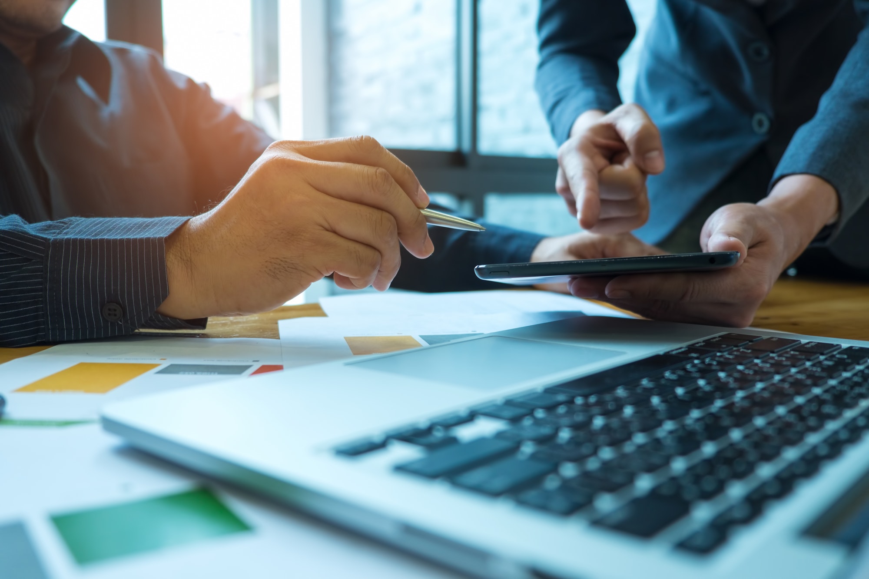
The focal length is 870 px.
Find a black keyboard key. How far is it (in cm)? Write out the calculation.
Location: (621, 375)
Endpoints: (546, 390), (687, 359)
Span in the image = √((687 - 546)² + (390 - 359)²) = 144 px
Actual span ≈ 7.0 cm
Distance = focal length × actual span / span in the image = 870 × 7.0 / 144 = 42.3 cm
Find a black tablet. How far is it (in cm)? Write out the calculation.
Location: (604, 267)
Endpoints: (479, 275), (737, 259)
Span in the image = √((737 - 479)² + (275 - 259)²) = 258 px
Actual span ≈ 16.3 cm
Distance = focal length × actual span / span in the image = 870 × 16.3 / 258 = 55.0 cm
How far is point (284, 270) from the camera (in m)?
0.576
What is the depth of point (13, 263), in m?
0.577
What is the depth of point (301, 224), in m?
0.564
